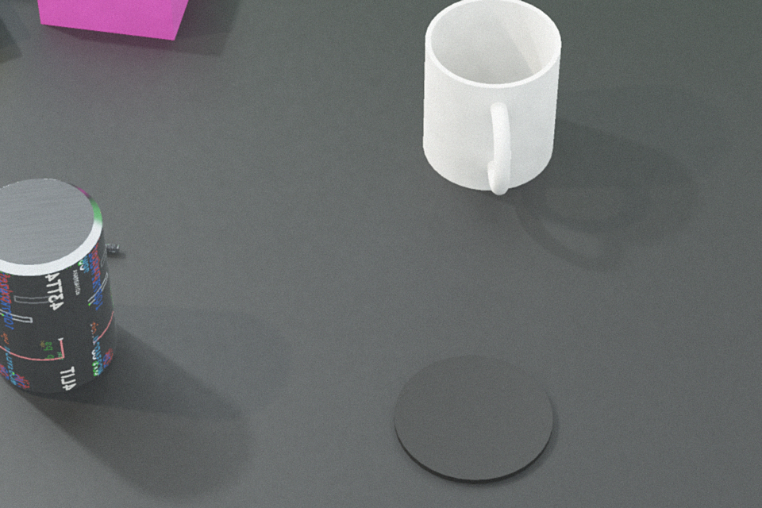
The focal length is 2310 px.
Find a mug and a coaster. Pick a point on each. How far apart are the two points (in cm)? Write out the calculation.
Mug: pixel (490, 117), depth ~ 140.4 cm
Coaster: pixel (473, 419), depth ~ 132.3 cm
Difference in the image plane ~ 17.9 cm
Depth difference = 140.4 - 132.3 = 8.1 cm
Straight-line distance = sqrt(difference in the image plane**2 + depth difference**2) = sqrt(17.9**2 + 8.1**2) = 19.6 cm
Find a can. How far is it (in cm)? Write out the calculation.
Position in the image: (53, 287)
Edges: (58, 180), (58, 392)
Apparent size = 392 - 180 = 212 px
Physical size ~ 12.5 cm
Depth = focal length * physical size / apparent size = 2310 * 12.5 / 212 = 136.2 cm
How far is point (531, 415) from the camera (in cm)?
132.5
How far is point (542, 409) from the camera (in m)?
1.327
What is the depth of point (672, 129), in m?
1.488
